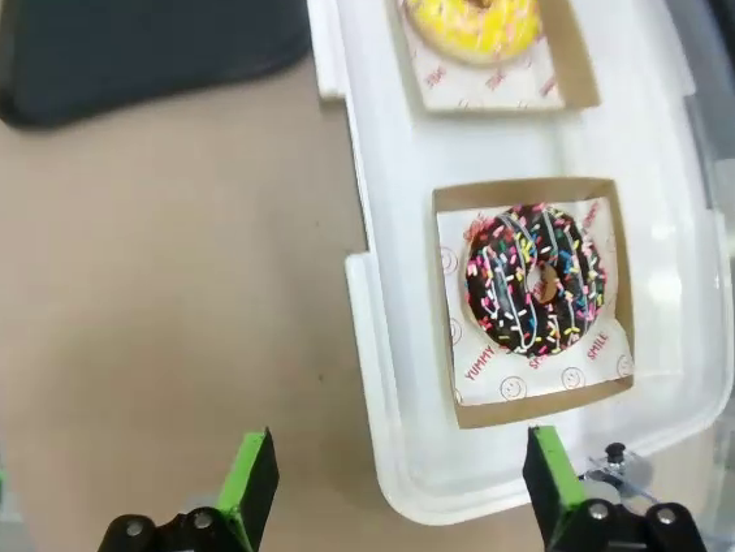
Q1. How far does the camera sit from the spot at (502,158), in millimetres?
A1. 299

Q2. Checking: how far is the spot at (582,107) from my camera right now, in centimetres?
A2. 28.4

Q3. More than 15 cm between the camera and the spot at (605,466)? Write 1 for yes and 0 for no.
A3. 1

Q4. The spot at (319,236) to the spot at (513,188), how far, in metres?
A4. 0.122

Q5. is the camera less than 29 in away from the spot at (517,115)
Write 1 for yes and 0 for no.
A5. 1

